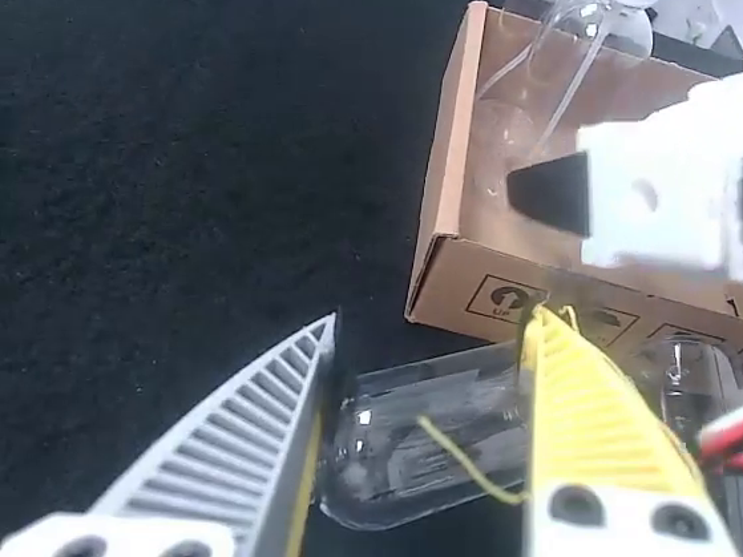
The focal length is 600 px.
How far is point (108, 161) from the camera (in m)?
0.244
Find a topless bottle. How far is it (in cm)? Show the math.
Location: (427, 442)
Edges: (403, 364), (436, 512)
Size in pixels = sqrt((436 - 403)^2 + (512 - 364)^2) = 152 px
Actual size: about 4.2 cm
Depth = focal length * actual size / size in pixels = 600 * 4.2 / 152 = 16.6 cm
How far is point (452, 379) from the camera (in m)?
0.180
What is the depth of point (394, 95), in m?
0.316
